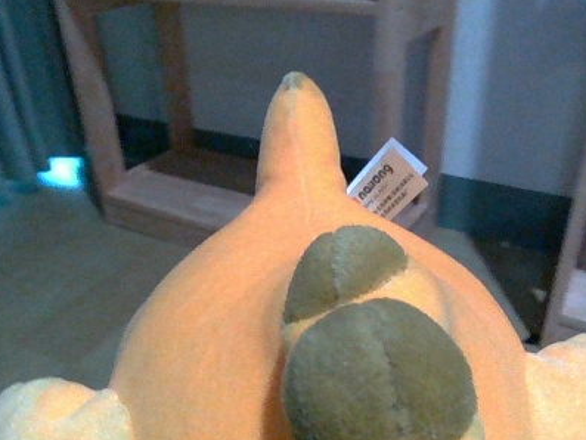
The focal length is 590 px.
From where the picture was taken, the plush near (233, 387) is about 4.6 inches away.
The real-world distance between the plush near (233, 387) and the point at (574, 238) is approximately 34.7 inches.
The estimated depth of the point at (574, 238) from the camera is 34.6 inches.
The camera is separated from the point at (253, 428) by 4.3 inches.
